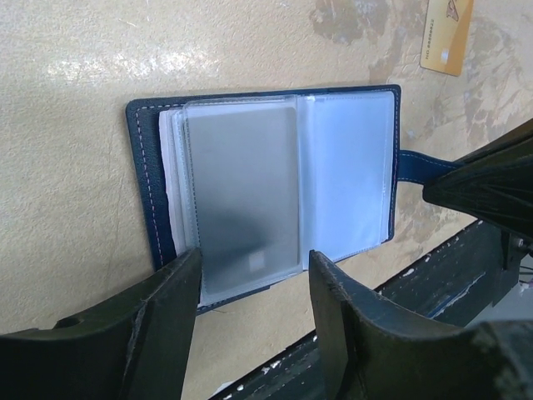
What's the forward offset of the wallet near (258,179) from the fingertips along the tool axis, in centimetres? 3.0 centimetres
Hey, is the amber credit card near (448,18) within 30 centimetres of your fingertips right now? yes
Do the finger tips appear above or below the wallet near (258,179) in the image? below
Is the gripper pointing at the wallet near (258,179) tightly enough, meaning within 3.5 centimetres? yes
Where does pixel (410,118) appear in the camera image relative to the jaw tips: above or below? above
